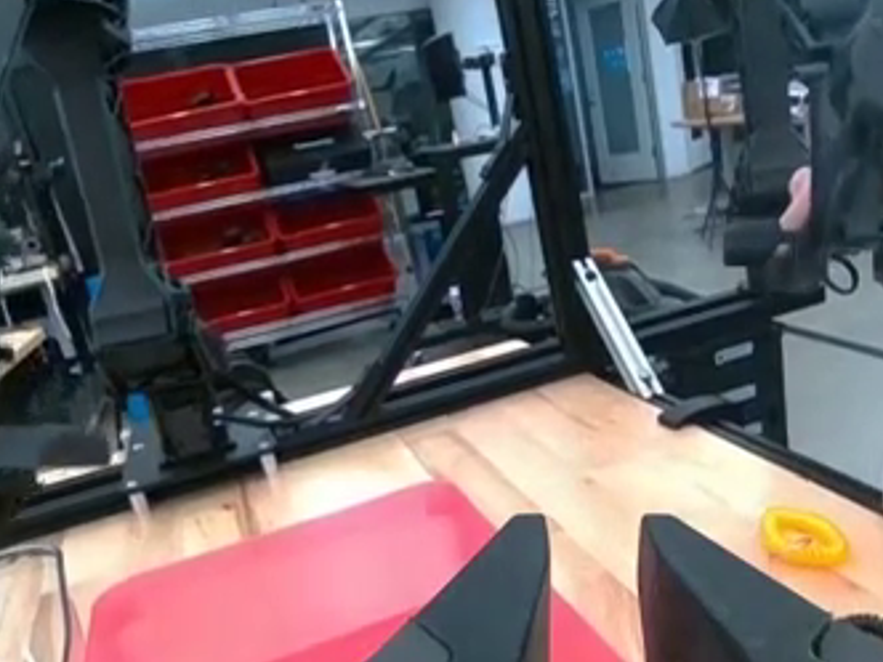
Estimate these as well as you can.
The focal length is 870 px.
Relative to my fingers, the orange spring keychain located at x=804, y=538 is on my right.
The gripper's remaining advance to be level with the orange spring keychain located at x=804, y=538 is 0.328 m.
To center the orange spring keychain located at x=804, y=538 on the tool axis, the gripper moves 0.147 m right and 0.174 m down.
